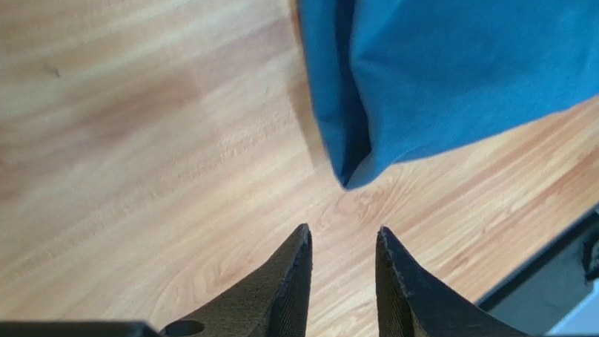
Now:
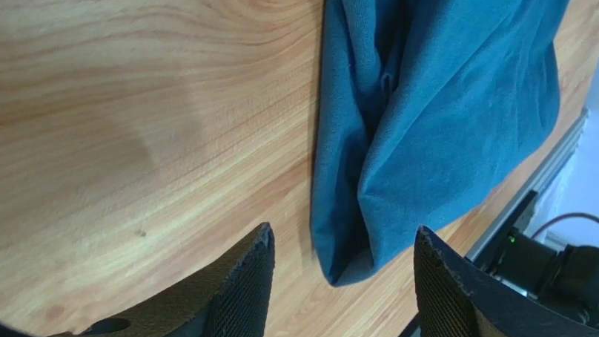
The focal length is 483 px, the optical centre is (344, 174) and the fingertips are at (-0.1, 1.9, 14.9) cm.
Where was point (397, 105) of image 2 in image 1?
out of view
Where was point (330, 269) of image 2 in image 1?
[342, 168]
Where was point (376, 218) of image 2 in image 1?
[376, 93]
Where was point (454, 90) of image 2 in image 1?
out of view
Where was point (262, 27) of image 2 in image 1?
out of view
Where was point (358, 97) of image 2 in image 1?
out of view
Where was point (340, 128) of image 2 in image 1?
out of view
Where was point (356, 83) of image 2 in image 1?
out of view
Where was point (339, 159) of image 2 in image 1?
[332, 19]
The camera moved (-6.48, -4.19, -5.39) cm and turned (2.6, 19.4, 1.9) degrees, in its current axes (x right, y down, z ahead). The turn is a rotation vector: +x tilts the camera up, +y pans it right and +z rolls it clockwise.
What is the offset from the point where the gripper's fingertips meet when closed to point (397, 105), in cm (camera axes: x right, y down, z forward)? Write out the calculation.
Same point in image 1: out of view, so can't triangulate
Depth by eye ~ 21.2 cm
Right of the camera = (x - centre x) * depth / focal length = (397 - 344) * 21.2 / 483 = 2.3 cm
Down from the camera = (y - centre y) * depth / focal length = (105 - 174) * 21.2 / 483 = -3.0 cm
Offset = (right, down, depth) - fingertips = (2.3, -3.0, 21.2) - (-0.1, 1.9, 14.9) = (2.4, -4.9, 6.3) cm
Between the fingers? no
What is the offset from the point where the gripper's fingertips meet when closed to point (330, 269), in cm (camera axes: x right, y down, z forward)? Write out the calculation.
Same point in image 1: (342, 168)
Lens distortion: small
Corrected for the turn = (342, 168) rotated by (-2.6, -19.4, -1.9) degrees = (172, 193)
Parallax in x = 172 - 330 = -158 px
Pixels from centre = 172 - 344 = -172 px
Depth = (focal length * move right - pixels from centre * move ahead) / parallax = (483 * (-6.48) - (-172) * (-5.39)) / (-158) = (-3129.84 - 927.08) / (-158) = -4056.92 / (-158) = 25.7 cm
Right of the camera = (x - centre x) * depth / focal length = (330 - 344) * 25.7 / 483 = -0.7 cm
Down from the camera = (y - centre y) * depth / focal length = (269 - 174) * 25.7 / 483 = 5.1 cm
Offset = (right, down, depth) - fingertips = (-0.7, 5.1, 25.7) - (-0.1, 1.9, 14.9) = (-0.6, 3.2, 10.8) cm
Between the fingers? no
